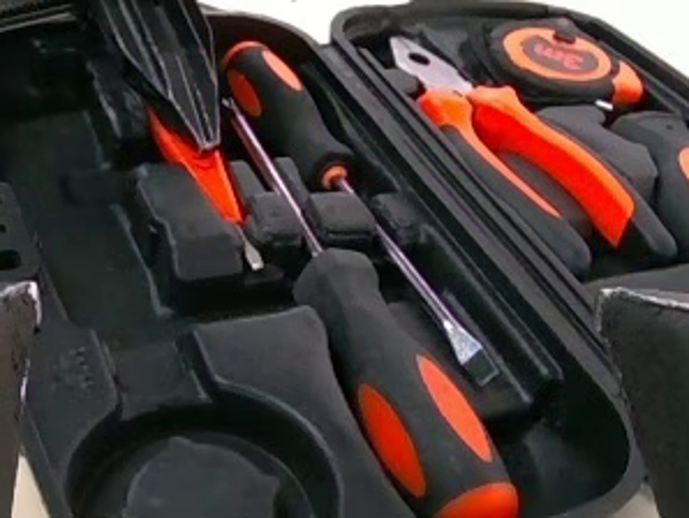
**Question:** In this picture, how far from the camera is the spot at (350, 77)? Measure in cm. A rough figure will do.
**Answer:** 33 centimeters

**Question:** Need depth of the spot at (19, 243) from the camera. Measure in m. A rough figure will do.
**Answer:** 0.22 meters

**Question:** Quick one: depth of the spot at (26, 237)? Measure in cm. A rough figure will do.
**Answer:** 23 centimeters

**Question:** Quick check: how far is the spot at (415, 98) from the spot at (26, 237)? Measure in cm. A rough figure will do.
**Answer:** 17 centimeters

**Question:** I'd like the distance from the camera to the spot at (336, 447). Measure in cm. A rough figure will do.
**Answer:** 20 centimeters

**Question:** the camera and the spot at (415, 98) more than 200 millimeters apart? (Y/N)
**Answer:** Y

